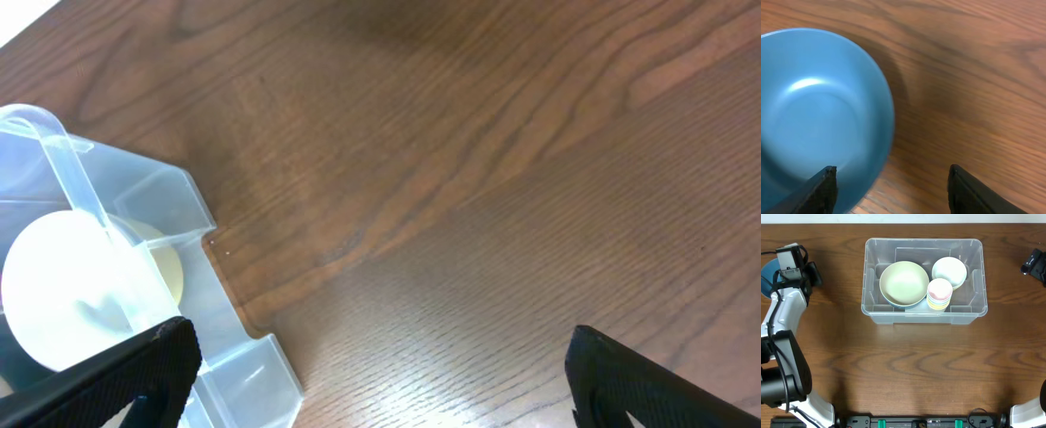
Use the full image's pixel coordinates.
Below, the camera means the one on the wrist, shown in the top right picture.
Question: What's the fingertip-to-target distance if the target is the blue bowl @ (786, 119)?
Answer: 16.8 cm

